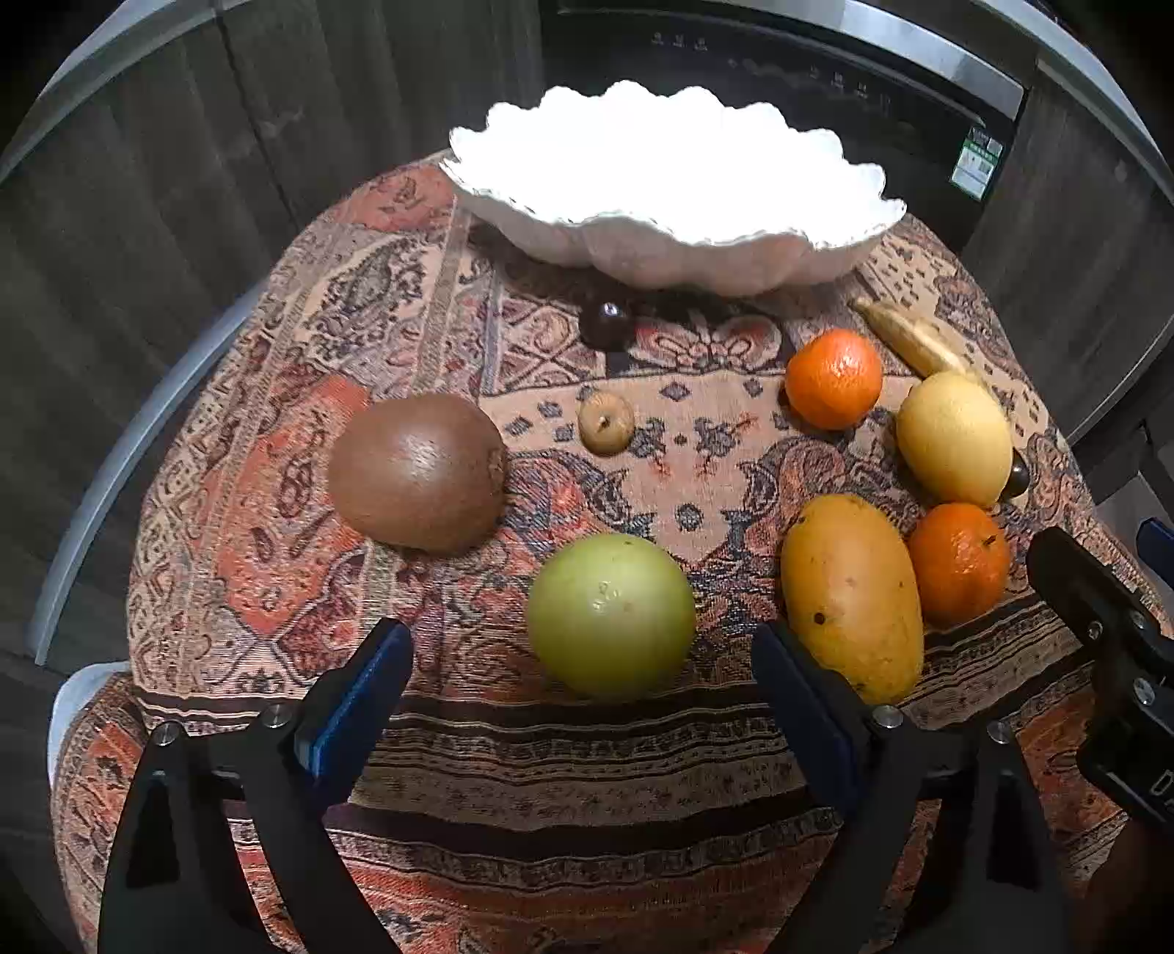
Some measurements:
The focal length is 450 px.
Question: how wide the green apple is? [centimeters] Tell me briefly.
Answer: I'd put it at 4.7 cm.

Question: Between the green apple and the white bowl, which is further from where the shot was taken? Tell me briefly.
Answer: That's the white bowl.

Question: Give me the direct distance from the green apple located at (x=610, y=615) to the white bowl located at (x=734, y=254). [centimeters] Tell me briefly.
Answer: approx 14.8 cm

